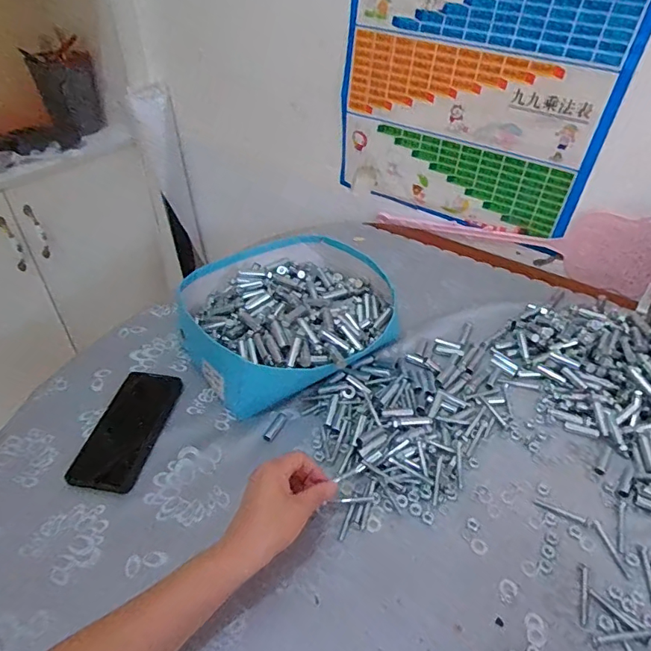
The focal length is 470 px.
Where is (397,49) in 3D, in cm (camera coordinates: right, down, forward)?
(12.5, -47.8, 81.5)

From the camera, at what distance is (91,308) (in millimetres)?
1412

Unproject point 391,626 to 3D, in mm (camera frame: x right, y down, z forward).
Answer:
(60, 275, 430)

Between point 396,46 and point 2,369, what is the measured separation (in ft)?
4.391

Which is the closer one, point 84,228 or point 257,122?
point 84,228

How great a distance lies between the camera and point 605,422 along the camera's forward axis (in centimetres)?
58.3

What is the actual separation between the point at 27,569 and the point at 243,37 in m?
1.254

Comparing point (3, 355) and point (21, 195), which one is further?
point (3, 355)

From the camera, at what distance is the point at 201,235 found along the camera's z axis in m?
1.461

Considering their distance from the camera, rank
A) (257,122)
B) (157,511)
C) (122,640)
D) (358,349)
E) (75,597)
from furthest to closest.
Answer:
(257,122)
(358,349)
(157,511)
(75,597)
(122,640)

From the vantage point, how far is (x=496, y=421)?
593mm

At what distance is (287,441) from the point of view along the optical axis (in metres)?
0.571

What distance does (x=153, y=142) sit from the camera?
126.7 centimetres

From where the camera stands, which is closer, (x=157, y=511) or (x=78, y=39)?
(x=157, y=511)

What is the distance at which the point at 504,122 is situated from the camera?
2.538 ft

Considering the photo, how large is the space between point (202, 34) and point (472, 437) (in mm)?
1172

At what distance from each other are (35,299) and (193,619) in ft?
3.786

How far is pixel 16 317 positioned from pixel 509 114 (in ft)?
4.223

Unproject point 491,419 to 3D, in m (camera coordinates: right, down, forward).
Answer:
(0.210, 0.119, 0.594)

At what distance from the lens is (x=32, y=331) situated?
4.398 ft

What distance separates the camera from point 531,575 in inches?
17.94

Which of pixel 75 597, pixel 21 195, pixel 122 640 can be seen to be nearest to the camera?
pixel 122 640

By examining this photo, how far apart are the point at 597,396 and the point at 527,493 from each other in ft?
0.578
